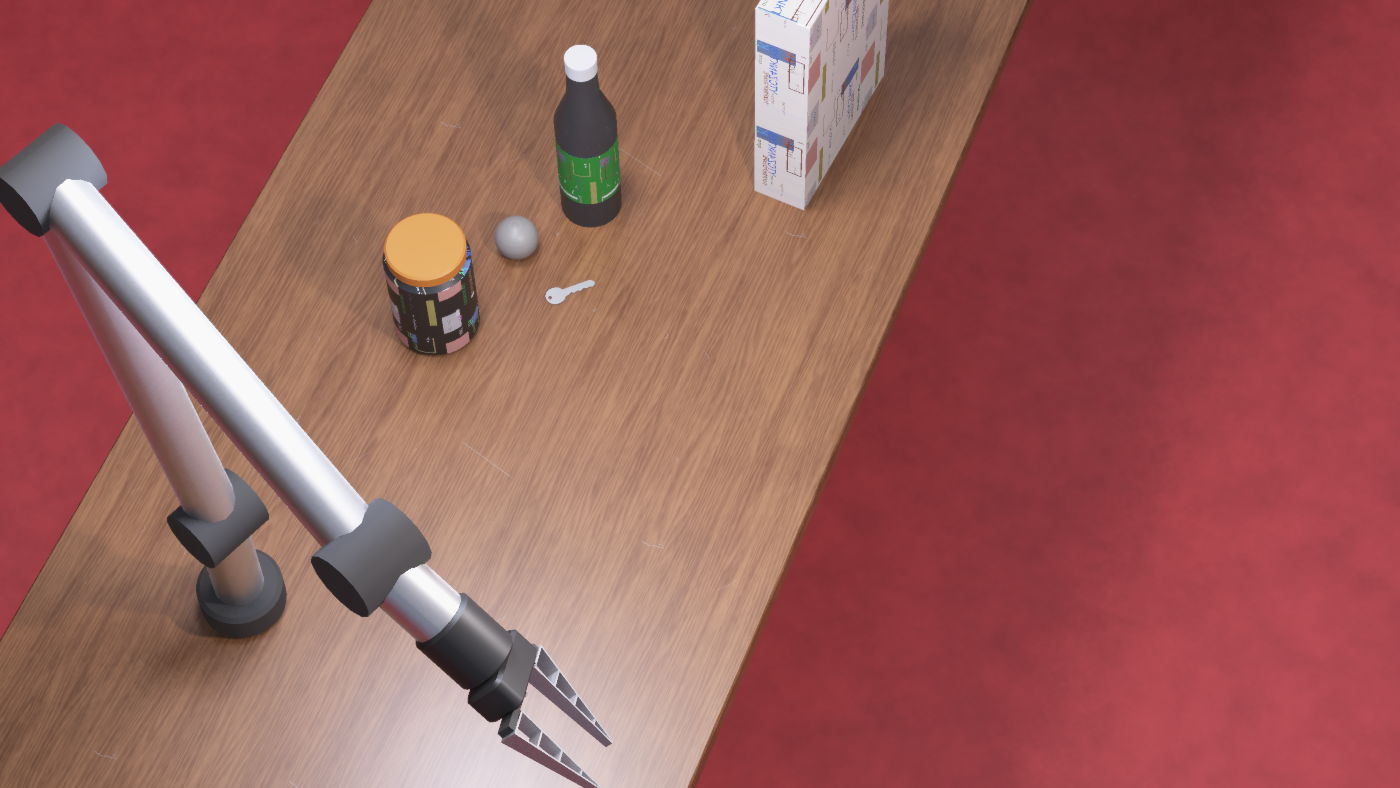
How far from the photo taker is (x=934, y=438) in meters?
3.657

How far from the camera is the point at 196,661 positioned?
8.565ft

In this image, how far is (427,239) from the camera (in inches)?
105.88

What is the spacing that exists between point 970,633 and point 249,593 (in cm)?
118.2

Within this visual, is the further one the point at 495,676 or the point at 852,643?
the point at 852,643

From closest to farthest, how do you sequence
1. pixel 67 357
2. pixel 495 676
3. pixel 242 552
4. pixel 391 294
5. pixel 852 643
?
1. pixel 495 676
2. pixel 242 552
3. pixel 391 294
4. pixel 852 643
5. pixel 67 357

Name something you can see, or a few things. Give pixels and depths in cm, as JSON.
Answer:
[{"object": "box", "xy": [811, 87], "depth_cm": 270.3}, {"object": "key", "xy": [563, 293], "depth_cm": 281.0}]

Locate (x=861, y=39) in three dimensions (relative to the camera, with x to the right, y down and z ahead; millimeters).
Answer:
(156, -343, 2806)

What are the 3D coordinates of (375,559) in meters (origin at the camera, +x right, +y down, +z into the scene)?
(-0.233, 0.119, 2.080)

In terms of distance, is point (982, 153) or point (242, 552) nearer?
point (242, 552)

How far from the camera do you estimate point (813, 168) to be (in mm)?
2830

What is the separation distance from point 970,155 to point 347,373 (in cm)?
135.2

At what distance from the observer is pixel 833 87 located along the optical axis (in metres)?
2.778

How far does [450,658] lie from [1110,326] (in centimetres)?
179.4

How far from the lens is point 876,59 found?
2.892 m

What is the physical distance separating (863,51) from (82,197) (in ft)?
3.049

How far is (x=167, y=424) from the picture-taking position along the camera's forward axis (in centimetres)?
237.9

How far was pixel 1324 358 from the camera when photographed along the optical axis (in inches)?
146.13
